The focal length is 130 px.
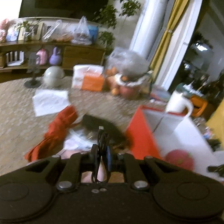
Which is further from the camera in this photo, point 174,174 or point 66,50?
point 66,50

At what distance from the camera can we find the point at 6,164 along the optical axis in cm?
19.6

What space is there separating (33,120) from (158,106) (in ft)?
1.846

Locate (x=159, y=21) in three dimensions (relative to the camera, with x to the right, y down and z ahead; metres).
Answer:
(0.655, -1.209, 1.308)

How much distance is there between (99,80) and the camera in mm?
519

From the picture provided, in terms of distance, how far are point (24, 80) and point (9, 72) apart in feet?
4.544

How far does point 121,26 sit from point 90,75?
1.498 m

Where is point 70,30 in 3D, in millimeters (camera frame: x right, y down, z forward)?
(-546, -1118, 1425)

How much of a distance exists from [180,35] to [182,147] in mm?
1620

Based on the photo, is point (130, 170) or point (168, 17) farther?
point (168, 17)

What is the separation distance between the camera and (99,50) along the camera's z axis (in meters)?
1.498

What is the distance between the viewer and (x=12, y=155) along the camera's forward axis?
21.8cm

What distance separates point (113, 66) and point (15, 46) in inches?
62.27

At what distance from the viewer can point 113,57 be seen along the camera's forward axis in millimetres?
471

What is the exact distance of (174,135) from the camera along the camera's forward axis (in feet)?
1.447

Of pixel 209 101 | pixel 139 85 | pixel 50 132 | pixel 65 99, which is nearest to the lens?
pixel 50 132

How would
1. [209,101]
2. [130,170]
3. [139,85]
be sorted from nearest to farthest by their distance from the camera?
1. [130,170]
2. [139,85]
3. [209,101]

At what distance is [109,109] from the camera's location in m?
0.479

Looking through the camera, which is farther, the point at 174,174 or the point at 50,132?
the point at 50,132

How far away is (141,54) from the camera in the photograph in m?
1.610

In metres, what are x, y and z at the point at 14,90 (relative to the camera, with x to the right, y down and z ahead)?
(-0.384, -0.090, 0.399)

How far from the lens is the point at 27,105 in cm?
36.3

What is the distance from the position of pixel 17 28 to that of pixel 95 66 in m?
1.635
